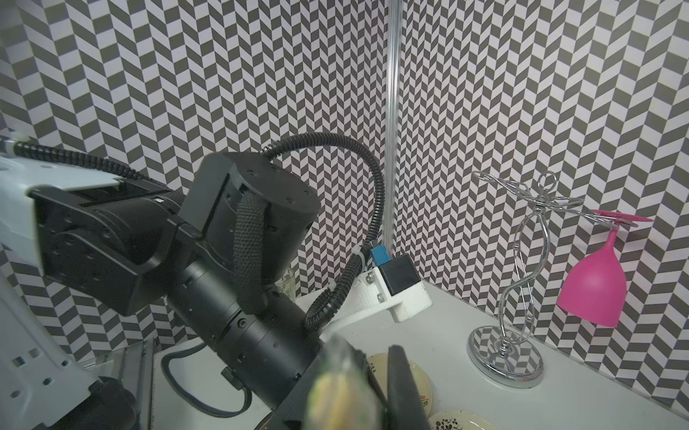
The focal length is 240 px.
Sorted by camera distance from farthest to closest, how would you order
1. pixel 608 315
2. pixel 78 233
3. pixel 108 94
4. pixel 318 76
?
1. pixel 318 76
2. pixel 108 94
3. pixel 608 315
4. pixel 78 233

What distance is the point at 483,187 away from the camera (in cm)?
61.7

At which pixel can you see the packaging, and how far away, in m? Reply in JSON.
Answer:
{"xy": [336, 390], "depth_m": 0.073}

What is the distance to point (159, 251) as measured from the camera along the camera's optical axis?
0.502 ft

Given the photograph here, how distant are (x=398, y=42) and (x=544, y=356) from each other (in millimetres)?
882

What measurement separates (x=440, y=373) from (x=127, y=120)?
75.5 centimetres

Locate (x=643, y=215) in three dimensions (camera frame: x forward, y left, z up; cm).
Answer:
(40.8, -47.8, 1.7)

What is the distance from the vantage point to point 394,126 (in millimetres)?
810

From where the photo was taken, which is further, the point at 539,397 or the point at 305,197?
the point at 539,397

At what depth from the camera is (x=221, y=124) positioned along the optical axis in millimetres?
541

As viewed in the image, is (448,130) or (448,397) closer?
(448,397)

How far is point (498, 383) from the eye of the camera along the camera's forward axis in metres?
0.467

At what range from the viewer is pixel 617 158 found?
42.0 cm

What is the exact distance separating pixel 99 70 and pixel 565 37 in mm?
838

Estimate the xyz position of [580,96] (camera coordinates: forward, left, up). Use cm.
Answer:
(44.6, -40.1, 22.4)

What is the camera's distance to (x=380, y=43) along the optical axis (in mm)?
744

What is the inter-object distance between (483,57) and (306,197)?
2.064 ft

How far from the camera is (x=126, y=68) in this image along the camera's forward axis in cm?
43.4
